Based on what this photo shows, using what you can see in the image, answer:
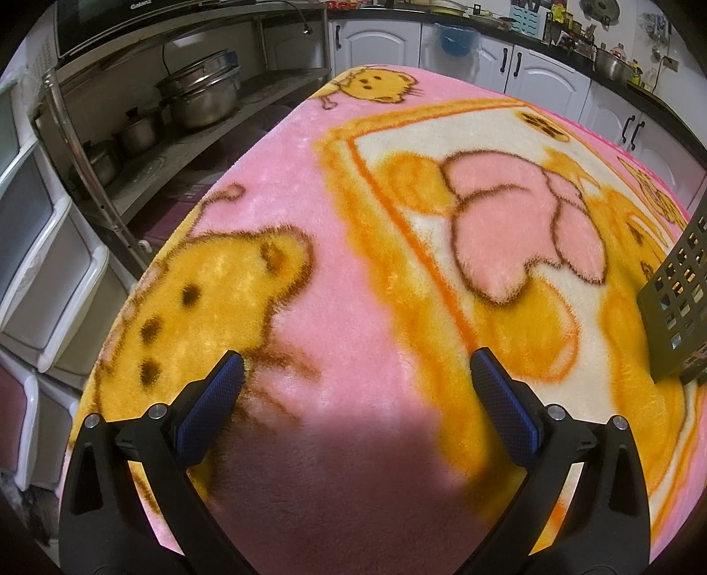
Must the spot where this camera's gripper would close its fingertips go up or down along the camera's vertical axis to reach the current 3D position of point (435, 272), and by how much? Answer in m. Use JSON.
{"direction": "up", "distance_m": 0.039}

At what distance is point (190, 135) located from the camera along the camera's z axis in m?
0.573

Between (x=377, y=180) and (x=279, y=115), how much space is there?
0.968 metres

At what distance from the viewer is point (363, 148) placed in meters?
0.196

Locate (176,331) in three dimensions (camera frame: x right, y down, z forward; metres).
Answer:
(-0.085, 0.024, 0.110)

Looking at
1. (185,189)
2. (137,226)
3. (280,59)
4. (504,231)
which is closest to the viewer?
(504,231)

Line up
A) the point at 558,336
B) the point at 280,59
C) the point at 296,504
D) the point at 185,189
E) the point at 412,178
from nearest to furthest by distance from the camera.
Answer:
1. the point at 296,504
2. the point at 558,336
3. the point at 412,178
4. the point at 185,189
5. the point at 280,59

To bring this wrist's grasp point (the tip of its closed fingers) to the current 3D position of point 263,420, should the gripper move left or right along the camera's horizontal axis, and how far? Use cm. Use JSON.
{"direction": "left", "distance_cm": 3.4}

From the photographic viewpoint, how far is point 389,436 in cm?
8.7

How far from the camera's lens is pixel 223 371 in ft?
0.288

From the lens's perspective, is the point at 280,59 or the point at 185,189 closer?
the point at 185,189

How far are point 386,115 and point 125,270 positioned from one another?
0.681 m

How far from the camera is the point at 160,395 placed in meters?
0.092

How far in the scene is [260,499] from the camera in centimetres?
7.1

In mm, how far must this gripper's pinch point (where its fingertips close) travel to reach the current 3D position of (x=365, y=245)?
54

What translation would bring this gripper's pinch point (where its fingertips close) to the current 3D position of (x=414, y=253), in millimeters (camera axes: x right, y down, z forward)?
(31, -49, 3)

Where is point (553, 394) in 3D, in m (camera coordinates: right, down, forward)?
(0.088, 0.050, 0.088)

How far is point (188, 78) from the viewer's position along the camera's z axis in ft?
1.490

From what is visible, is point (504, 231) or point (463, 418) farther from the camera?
point (504, 231)

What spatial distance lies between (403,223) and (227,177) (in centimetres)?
13.6

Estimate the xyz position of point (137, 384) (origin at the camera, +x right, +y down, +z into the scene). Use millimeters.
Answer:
(-103, 49, 93)

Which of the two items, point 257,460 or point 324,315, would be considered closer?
point 257,460

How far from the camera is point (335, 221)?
14.7cm

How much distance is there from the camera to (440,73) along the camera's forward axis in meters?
0.910

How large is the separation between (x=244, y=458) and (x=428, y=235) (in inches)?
5.35

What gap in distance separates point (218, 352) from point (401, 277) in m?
0.089

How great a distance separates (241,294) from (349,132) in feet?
0.568
